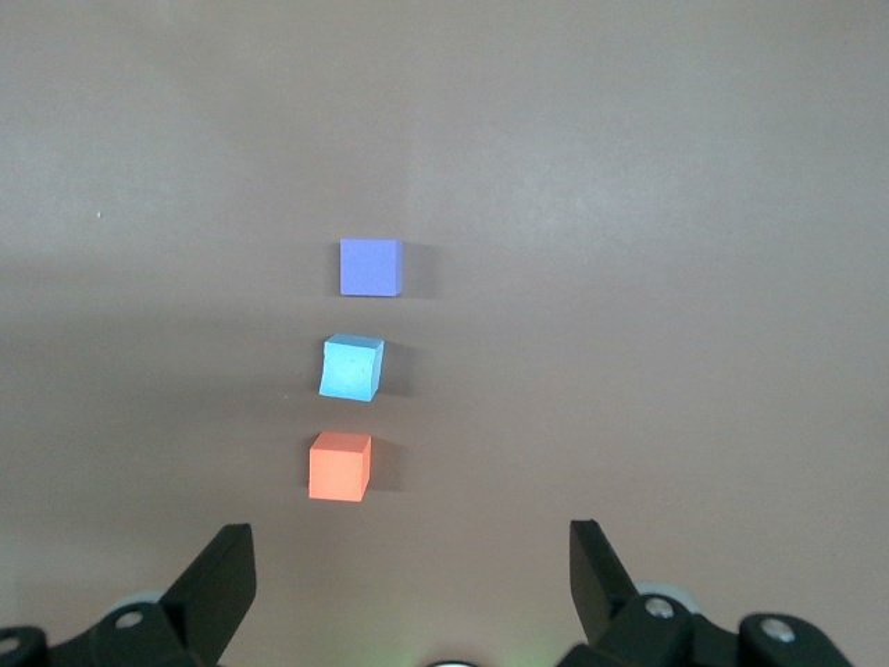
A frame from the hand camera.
How far must I push the gripper forward so the fingertips line up with the blue block near (353, 357)? Answer in centimeters.
43.6
Quick one: lateral offset from the jaws to the blue block near (353, 357)? Answer in centimeters. Count right as positive.
-9.0
